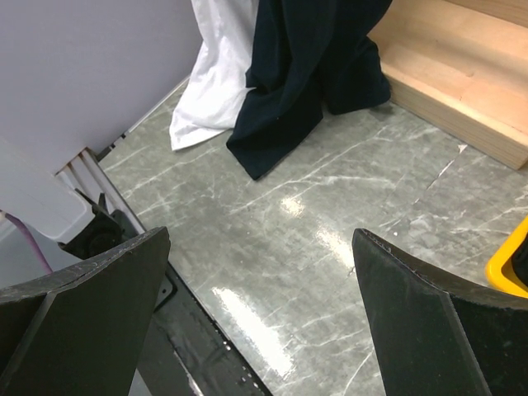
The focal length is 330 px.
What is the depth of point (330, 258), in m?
0.438
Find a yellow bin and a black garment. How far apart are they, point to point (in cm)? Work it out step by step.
Yellow bin: at (501, 275), depth ≈ 32.2 cm
Black garment: at (314, 54), depth ≈ 42.7 cm
Offset in the image plane ≈ 31.9 cm
Depth offset = 42.7 − 32.2 = 10.5 cm
Straight-line distance = √(offset in the image plane² + depth offset²) = √(31.9² + 10.5²) = 33.6 cm
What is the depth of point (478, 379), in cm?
6.3
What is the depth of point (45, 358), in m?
0.070
